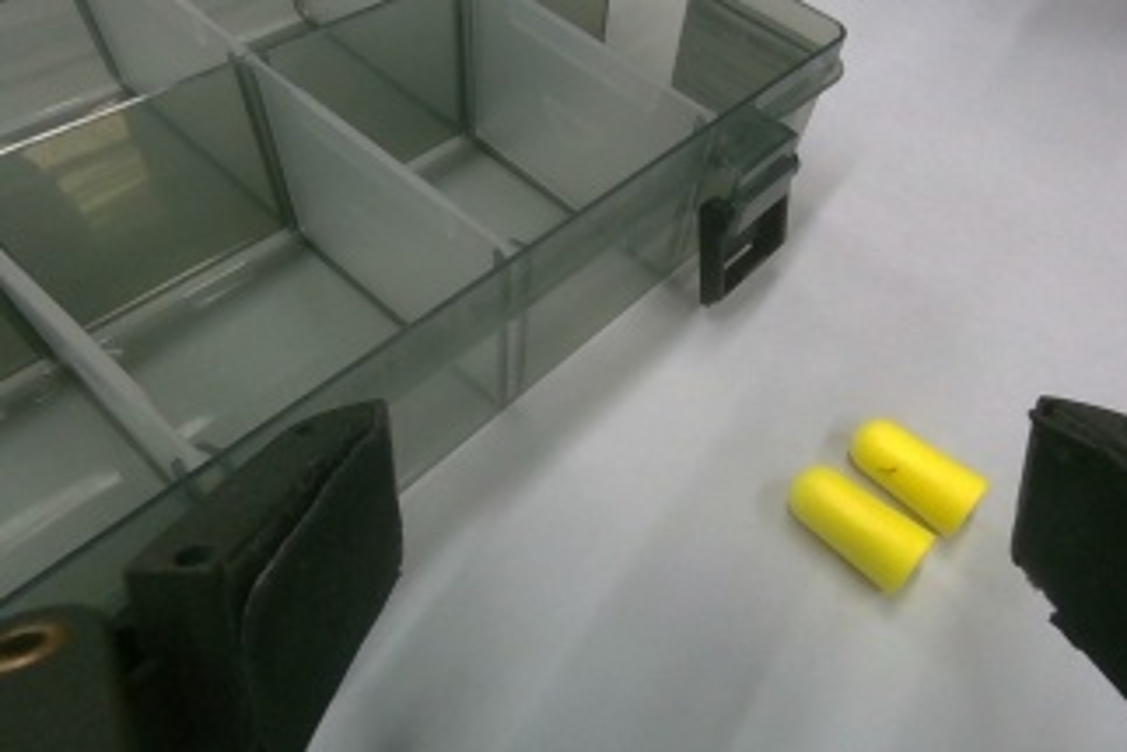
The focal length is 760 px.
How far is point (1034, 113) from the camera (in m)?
0.230
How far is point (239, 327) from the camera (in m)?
0.143
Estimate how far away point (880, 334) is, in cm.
16.9
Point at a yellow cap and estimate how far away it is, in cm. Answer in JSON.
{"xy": [862, 529], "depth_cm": 12.8}
